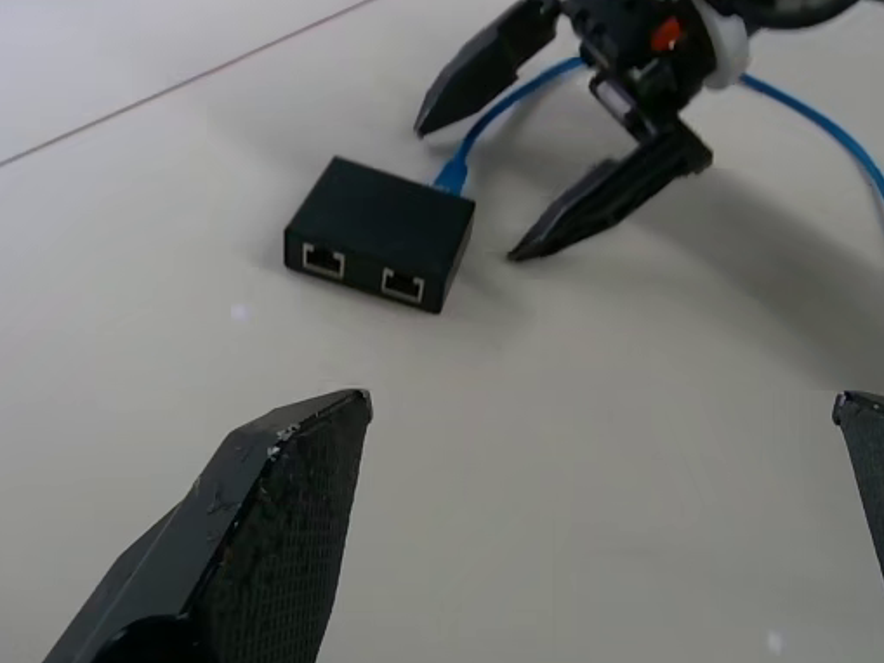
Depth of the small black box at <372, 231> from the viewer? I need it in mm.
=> Around 224 mm
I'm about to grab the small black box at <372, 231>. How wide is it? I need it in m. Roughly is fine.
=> Around 0.05 m
